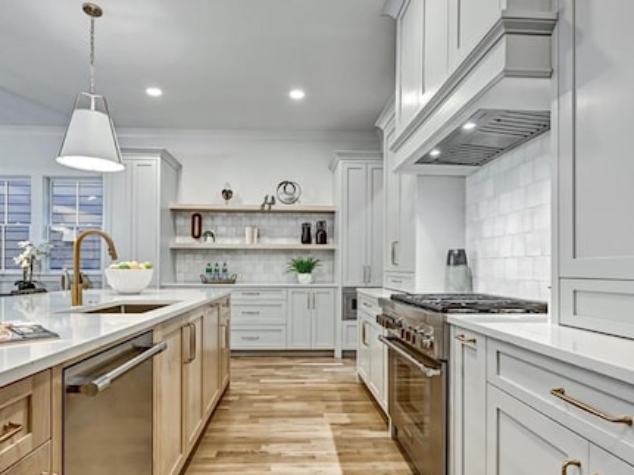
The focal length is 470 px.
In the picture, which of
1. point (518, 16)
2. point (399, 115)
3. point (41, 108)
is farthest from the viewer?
point (41, 108)

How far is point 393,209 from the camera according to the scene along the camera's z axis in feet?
12.8

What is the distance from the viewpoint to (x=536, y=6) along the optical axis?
1638 millimetres

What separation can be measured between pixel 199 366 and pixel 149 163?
11.3ft

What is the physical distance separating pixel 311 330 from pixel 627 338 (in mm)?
4421

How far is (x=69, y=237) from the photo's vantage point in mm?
6029

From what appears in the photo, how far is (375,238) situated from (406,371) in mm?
3222

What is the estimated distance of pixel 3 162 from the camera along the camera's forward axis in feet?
19.6

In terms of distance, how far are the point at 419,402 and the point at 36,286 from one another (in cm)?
520

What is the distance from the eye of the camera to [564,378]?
1077 millimetres

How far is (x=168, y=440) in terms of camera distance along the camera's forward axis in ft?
6.16

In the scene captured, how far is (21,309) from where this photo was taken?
6.21 ft

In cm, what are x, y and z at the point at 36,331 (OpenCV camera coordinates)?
(-72, 24, 117)

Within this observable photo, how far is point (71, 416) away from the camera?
3.41 feet

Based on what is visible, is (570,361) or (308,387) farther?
(308,387)

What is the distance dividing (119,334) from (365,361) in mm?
2825

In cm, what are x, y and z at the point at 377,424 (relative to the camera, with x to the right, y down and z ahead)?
(40, 126, 307)

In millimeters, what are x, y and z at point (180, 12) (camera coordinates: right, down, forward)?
(-942, -1535, 3274)

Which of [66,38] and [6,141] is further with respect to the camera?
[6,141]

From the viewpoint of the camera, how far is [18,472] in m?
0.84

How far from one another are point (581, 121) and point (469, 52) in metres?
0.58

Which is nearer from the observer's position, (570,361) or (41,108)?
(570,361)

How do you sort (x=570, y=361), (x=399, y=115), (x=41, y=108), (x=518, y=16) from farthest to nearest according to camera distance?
1. (x=41, y=108)
2. (x=399, y=115)
3. (x=518, y=16)
4. (x=570, y=361)
